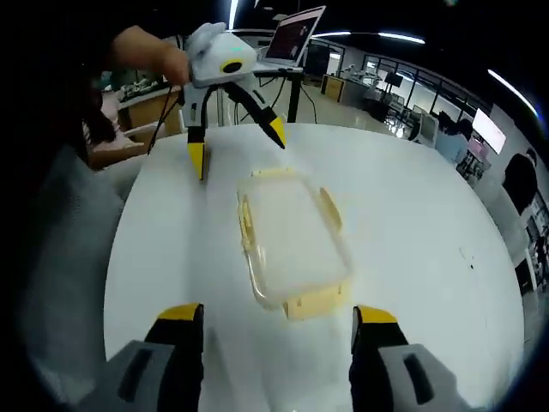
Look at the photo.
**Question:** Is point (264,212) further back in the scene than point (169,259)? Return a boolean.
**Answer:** True

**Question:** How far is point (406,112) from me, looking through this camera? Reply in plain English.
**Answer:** Point (406,112) sits about 303.2 centimetres away.

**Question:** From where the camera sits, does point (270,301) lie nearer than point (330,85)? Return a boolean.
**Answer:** True

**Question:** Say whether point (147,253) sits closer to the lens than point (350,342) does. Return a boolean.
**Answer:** False

